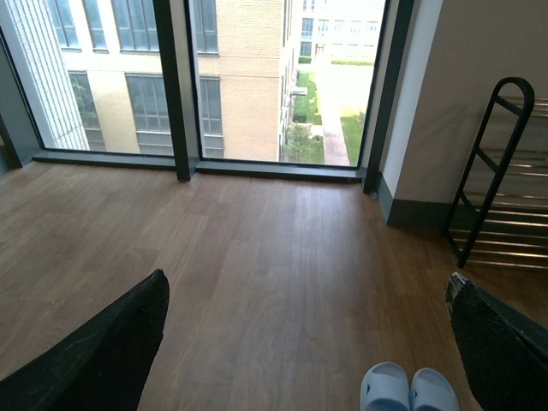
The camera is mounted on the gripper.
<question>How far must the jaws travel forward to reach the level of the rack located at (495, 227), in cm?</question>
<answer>0.5</answer>
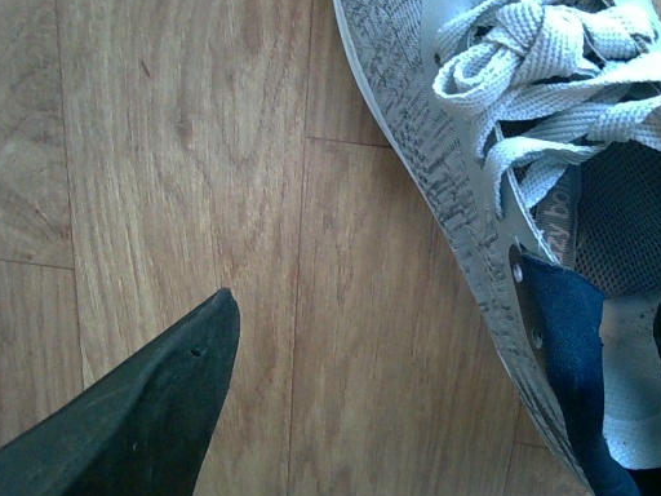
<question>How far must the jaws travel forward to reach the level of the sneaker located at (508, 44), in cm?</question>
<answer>2.9</answer>
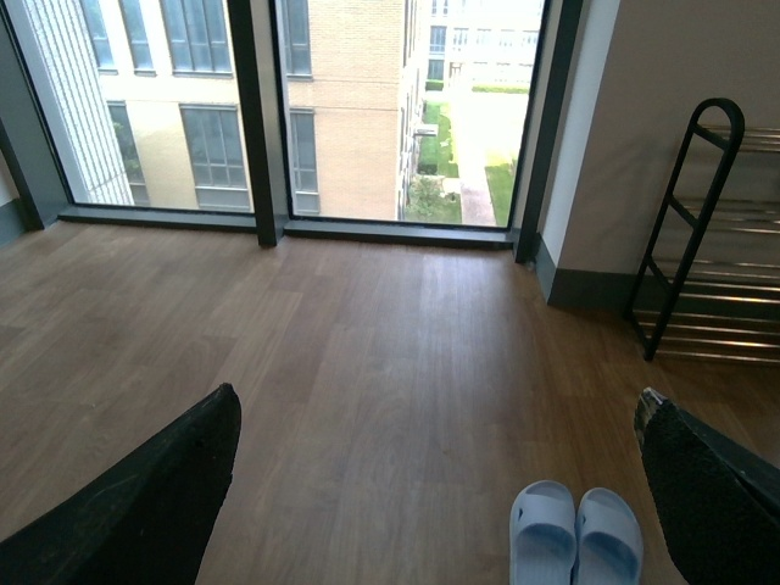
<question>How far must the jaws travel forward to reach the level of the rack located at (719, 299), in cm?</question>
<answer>0.8</answer>
